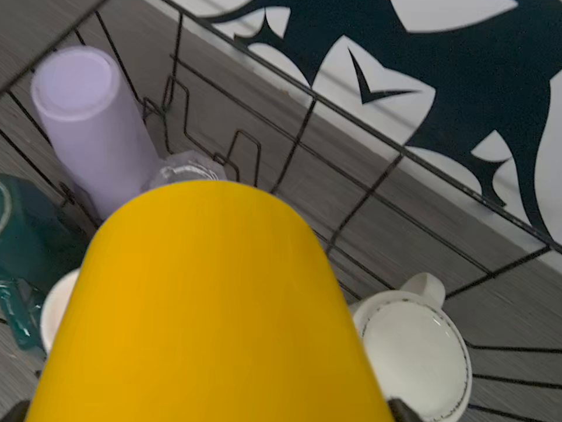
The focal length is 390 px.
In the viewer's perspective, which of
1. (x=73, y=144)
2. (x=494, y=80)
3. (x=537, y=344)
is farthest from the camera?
(x=537, y=344)

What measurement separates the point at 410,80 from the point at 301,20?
5.11 inches

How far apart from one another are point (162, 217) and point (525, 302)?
43.6cm

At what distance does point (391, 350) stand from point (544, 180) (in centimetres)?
27.0

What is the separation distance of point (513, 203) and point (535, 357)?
0.146 meters

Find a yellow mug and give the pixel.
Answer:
(206, 358)

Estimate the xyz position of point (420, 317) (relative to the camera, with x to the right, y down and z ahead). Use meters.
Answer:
(0.088, 0.066, 0.283)

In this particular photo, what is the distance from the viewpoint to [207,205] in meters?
0.098

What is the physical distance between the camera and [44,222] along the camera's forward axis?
23.9 centimetres

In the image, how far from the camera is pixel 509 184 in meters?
0.458

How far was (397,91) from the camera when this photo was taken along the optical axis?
443 mm

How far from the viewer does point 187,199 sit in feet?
0.321

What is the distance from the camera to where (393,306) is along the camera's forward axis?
28.1 centimetres

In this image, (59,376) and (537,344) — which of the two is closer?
(59,376)

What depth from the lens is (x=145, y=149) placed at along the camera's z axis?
0.297 m

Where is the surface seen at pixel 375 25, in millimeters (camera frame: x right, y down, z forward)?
(88, -170, 400)

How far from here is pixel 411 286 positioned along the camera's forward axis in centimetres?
33.2

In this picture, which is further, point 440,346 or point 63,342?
point 440,346
